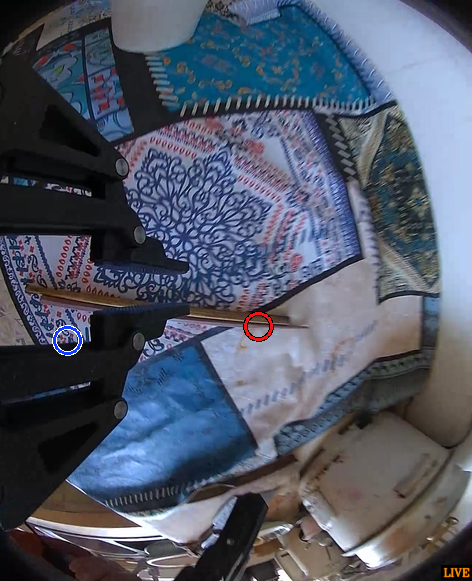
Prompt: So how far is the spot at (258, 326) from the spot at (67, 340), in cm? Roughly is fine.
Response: approx 17 cm

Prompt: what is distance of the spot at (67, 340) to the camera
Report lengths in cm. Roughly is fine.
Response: About 14 cm from the camera.

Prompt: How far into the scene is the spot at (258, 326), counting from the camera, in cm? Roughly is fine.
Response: The spot at (258, 326) sits about 19 cm away.

